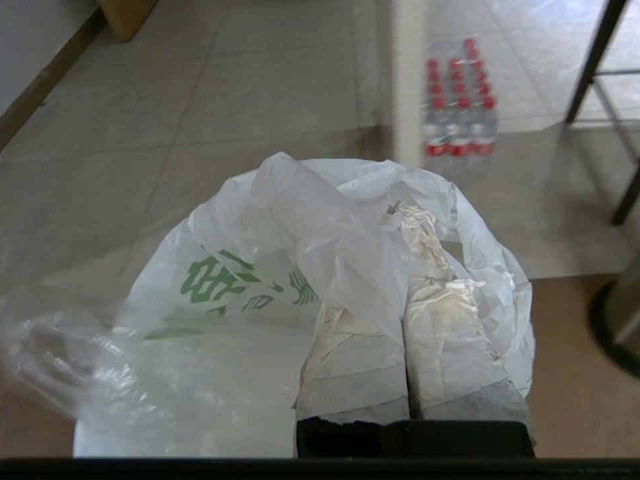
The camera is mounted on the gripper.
Point (296,55) has a depth from the camera of 1.76 m.
The distance from the camera to point (132,267) comes out to 1.10 m.
Measured in 3D, the distance from point (132,267) to point (296,55) is 1.11 m.
